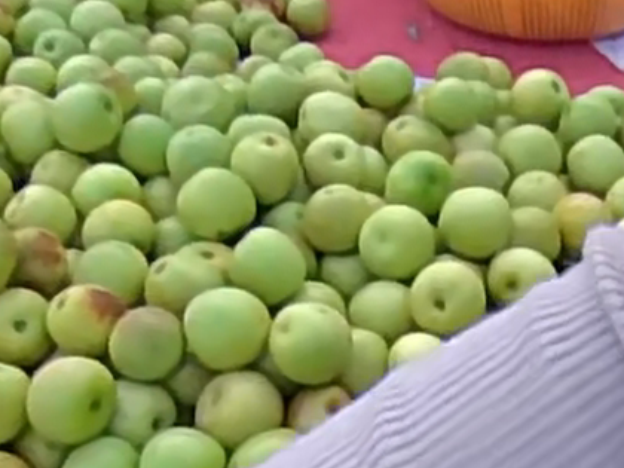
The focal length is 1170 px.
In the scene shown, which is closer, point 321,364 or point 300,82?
point 321,364

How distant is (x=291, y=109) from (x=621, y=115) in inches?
7.66

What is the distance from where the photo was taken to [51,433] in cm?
47.1

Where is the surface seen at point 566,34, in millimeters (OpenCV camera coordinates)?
(182, -142, 817)

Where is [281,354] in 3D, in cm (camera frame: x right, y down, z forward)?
(-1.2, 4.9, 48.2)

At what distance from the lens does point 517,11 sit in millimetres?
808

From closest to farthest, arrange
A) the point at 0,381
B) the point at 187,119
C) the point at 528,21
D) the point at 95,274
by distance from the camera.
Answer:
1. the point at 0,381
2. the point at 95,274
3. the point at 187,119
4. the point at 528,21

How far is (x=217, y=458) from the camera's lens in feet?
1.529

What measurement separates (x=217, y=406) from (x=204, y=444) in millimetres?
22

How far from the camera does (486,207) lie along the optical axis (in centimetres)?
55.2

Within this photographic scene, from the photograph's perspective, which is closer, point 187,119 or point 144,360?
point 144,360

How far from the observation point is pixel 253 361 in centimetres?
49.6

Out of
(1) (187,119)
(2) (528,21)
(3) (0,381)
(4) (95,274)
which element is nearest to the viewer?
(3) (0,381)

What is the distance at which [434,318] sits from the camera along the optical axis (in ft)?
1.663

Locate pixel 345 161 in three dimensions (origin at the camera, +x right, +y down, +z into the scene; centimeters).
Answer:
(1.7, -3.7, 59.2)

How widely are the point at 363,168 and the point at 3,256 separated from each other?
18.2cm

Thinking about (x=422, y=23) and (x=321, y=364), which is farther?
(x=422, y=23)

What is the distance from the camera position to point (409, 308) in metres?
0.519

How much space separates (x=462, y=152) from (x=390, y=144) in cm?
3.9

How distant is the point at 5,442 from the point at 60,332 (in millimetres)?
51

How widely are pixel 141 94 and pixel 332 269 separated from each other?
20.2 cm

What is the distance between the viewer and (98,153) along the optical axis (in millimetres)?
619

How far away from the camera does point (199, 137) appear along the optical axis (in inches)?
23.63
